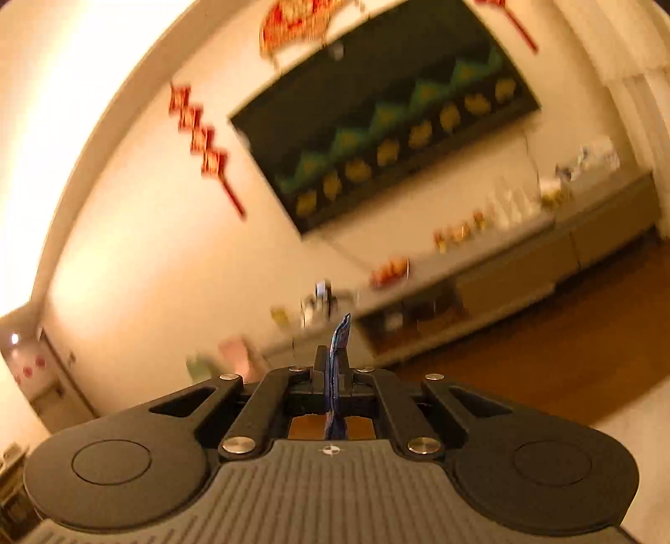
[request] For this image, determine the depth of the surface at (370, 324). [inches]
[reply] About 54.8 in.
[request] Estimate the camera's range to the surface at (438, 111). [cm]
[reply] About 110.4 cm.
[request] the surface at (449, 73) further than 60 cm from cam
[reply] Yes.
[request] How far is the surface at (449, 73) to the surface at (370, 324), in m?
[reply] About 1.165 m.
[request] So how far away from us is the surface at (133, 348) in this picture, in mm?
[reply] About 2429 mm.
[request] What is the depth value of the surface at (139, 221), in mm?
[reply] About 1868 mm.
